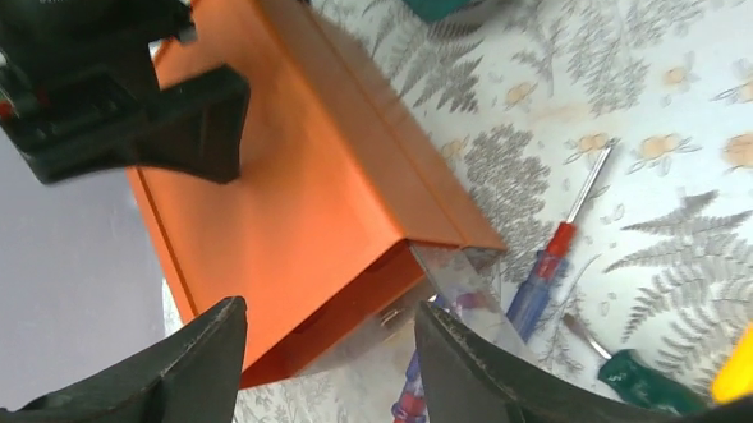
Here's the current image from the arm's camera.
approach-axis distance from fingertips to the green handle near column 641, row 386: 0.04 m.
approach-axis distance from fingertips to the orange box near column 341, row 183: 0.10 m.
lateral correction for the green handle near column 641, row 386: Right.
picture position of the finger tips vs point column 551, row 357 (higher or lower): Higher.
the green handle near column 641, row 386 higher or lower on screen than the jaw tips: Lower.
